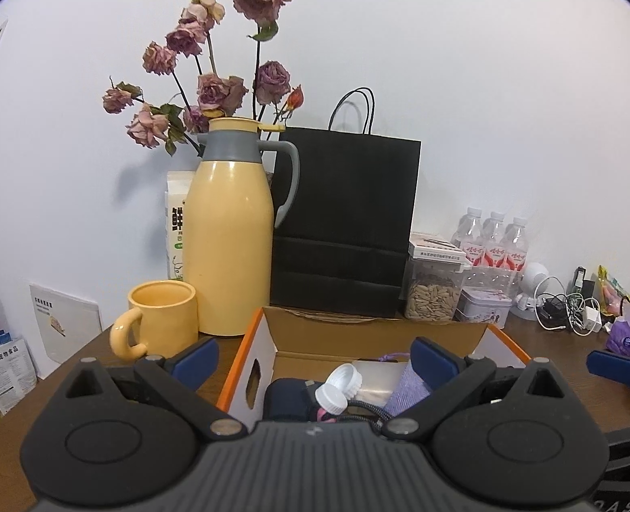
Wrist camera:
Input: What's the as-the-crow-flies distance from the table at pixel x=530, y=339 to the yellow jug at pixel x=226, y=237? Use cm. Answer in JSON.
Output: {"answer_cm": 59.4}
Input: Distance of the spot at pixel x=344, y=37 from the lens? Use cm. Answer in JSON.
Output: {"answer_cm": 53.4}
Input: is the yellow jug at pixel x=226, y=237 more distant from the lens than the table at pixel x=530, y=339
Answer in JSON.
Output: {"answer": false}
